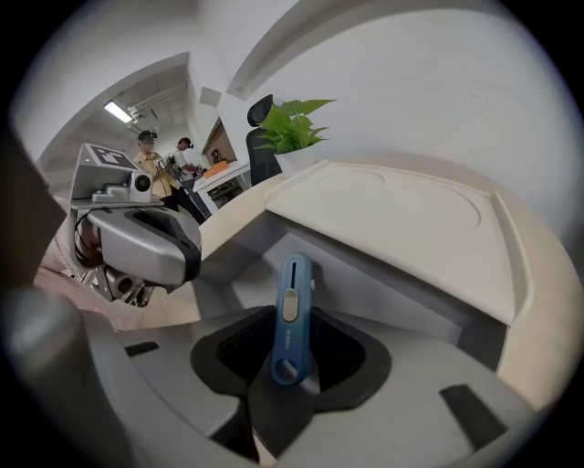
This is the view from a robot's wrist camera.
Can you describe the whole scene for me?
In a white-walled room, a gripper with black pads holds a blue tool over a grey recess in a light-coloured table, and another grey robotic device with a camera sits to the left. A green plant in a white pot stands at the table's far edge near a black chair. Further back, two people stand near a white table under a bright ceiling light.
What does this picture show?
A robot gripper holds a blue utility knife above an open compartment in a pale table, with a potted plant and people in the background.
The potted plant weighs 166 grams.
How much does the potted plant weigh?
The potted plant weighs 166 grams.
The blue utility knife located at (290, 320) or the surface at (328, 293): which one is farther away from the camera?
surface at (328, 293)
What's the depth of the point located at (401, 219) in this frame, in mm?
94
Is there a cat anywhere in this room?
No, there isn't.
